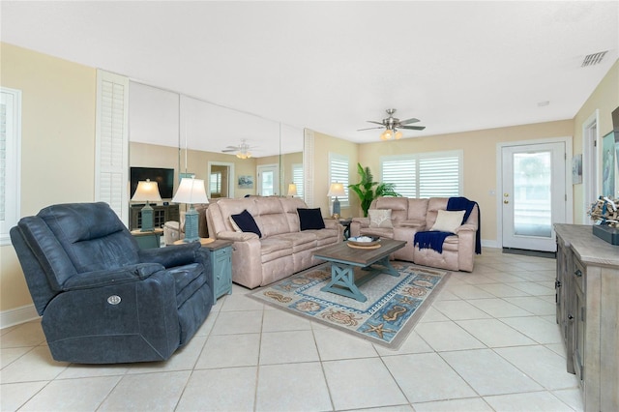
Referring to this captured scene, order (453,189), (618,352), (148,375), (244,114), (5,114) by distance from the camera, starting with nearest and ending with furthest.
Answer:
1. (618,352)
2. (148,375)
3. (5,114)
4. (244,114)
5. (453,189)

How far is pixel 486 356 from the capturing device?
6.02 feet

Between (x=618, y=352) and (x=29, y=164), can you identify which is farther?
(x=29, y=164)

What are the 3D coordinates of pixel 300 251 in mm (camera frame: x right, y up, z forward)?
(-128, -639, 3750)

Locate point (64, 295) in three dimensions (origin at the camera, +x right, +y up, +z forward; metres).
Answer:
(-1.52, -0.55, 1.67)

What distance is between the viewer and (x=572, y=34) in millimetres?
2154

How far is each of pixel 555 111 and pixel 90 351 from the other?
20.7ft

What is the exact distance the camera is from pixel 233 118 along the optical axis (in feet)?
13.6

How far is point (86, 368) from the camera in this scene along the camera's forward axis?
1.76m

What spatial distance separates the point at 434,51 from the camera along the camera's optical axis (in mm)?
2436

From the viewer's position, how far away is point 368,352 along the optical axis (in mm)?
1888

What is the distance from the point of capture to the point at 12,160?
2352 millimetres

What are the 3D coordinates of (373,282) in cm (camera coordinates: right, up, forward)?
(78, -94, 329)

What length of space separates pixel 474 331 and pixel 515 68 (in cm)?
260

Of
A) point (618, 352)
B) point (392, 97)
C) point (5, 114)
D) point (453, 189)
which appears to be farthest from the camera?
point (453, 189)

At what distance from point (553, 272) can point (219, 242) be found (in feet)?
14.6

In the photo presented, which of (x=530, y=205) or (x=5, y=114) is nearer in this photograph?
(x=5, y=114)

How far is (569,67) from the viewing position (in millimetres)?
2732

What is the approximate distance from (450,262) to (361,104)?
2592 mm

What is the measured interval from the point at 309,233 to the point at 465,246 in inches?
87.2

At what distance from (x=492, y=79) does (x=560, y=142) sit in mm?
2910

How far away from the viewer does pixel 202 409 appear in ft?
4.61

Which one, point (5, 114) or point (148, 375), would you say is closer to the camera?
point (148, 375)
